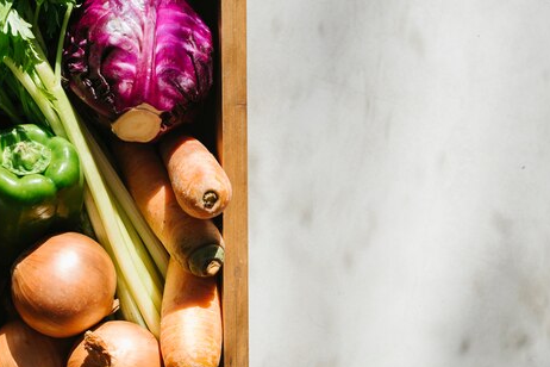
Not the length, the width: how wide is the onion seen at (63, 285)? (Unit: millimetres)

79 millimeters

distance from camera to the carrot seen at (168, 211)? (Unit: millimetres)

1003 millimeters

